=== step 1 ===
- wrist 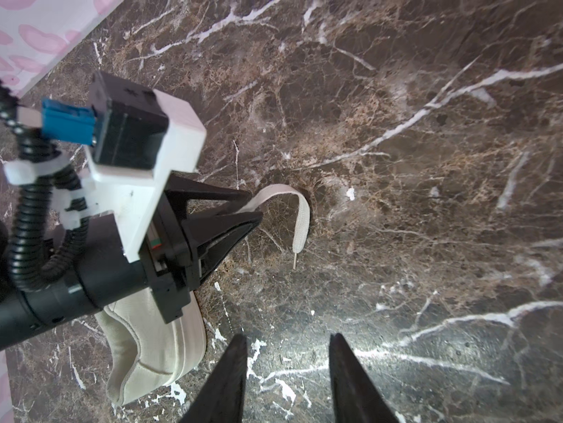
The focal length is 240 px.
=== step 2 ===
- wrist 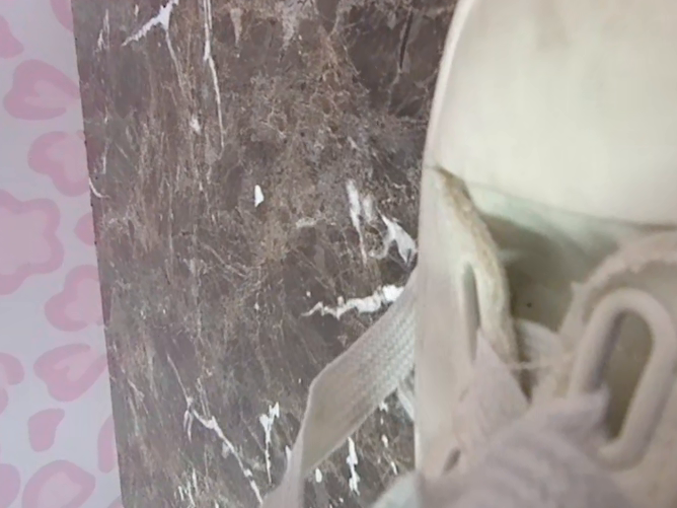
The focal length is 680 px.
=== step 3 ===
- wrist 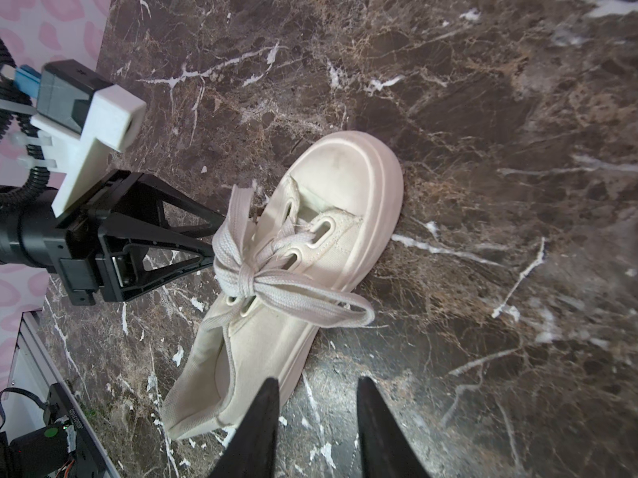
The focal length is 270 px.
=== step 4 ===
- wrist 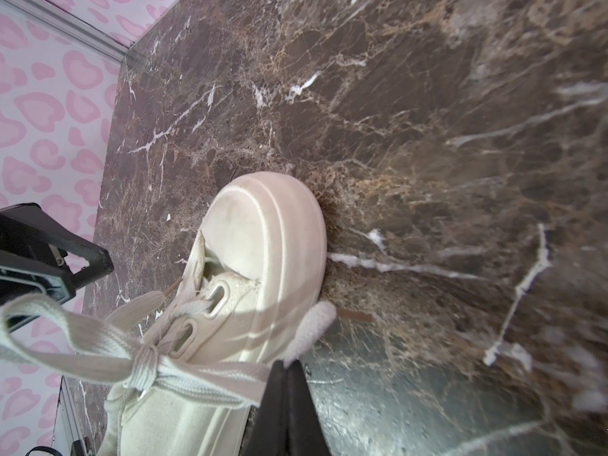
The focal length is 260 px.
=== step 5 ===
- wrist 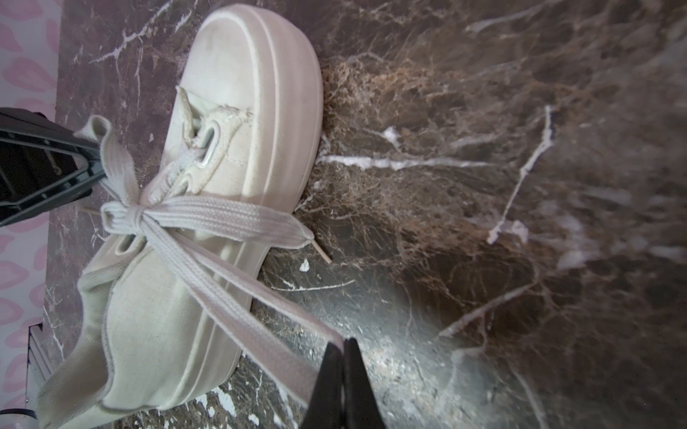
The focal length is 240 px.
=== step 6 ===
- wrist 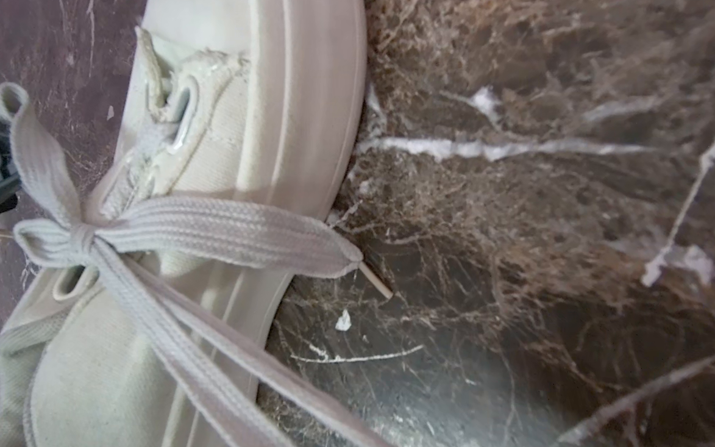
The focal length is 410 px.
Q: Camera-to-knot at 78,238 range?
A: ~6.0 in.
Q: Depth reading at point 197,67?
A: ~5.8 in.
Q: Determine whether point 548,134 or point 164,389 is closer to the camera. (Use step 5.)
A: Point 548,134.
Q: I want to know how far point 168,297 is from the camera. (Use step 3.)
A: ~13.5 in.
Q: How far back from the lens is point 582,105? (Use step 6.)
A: ~4.2 in.
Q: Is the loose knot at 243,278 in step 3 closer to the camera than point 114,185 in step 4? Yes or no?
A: Yes.
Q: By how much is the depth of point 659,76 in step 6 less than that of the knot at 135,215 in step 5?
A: 1.1 in.
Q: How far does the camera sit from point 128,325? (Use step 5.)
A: ~4.7 in.
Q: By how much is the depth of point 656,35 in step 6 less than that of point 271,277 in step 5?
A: 2.8 in.
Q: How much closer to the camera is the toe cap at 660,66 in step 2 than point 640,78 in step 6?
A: 0.9 in.
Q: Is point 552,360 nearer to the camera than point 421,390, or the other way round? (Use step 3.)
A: Point 552,360.
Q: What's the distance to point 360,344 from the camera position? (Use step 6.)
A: ~6.0 in.
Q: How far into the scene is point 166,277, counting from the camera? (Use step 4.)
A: ~11.6 in.
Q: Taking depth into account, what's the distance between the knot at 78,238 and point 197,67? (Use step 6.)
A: ~2.7 in.
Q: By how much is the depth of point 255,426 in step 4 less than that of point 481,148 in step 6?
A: 2.5 in.
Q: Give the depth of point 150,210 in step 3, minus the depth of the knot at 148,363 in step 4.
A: 4.7 in.
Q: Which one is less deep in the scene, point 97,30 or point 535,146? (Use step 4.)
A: Point 535,146.
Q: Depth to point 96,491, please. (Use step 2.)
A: ~30.5 in.
